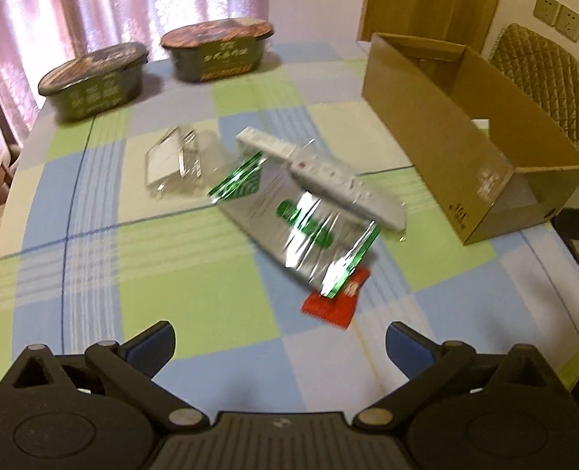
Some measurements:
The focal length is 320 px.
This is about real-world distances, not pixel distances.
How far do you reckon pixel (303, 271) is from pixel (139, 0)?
~146.7 centimetres
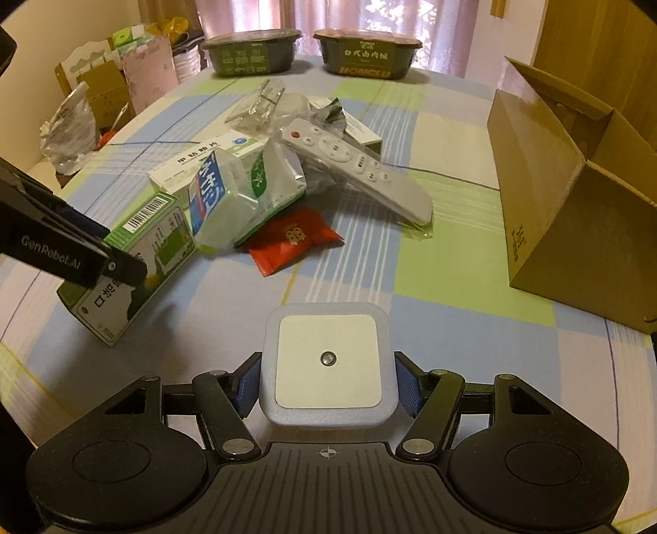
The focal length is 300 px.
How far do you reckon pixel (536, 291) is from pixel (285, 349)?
~21.6 centimetres
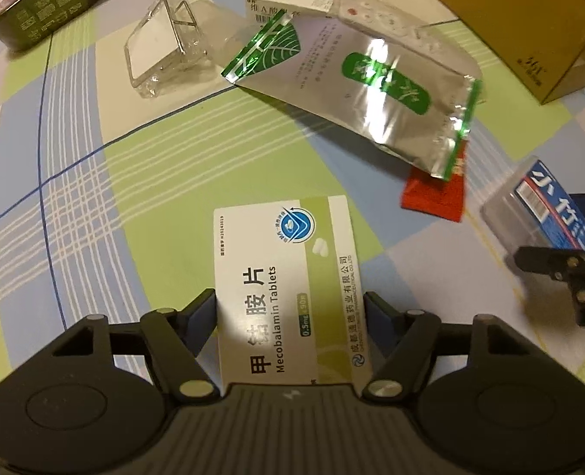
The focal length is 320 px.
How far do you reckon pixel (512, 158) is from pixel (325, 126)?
~16.2 centimetres
